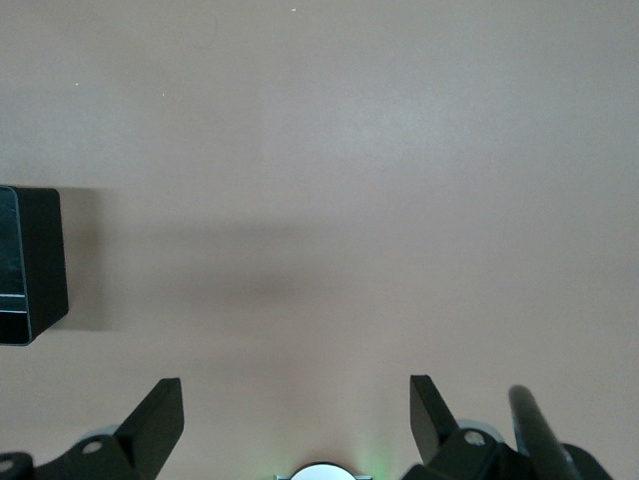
camera depth of the point at (417, 119)	60.4cm.
the box near (30, 265) camera range	56.0cm.
deeper of the point at (167, 249) and the point at (18, 454)	The point at (167, 249).
depth at the point at (134, 391)	70.9cm.
viewer distance to the point at (589, 244)	63.6cm.
the point at (48, 117) depth estimate	61.6cm.
the point at (571, 165) distance to camera	61.2cm.
